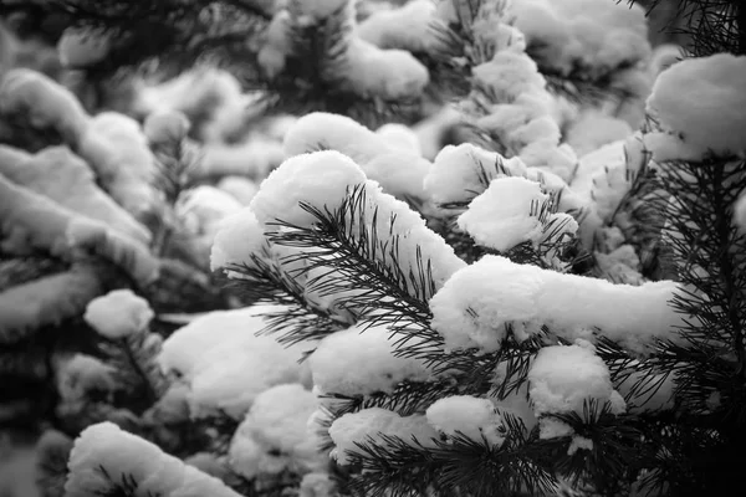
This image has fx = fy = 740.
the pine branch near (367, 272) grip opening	80 millimeters
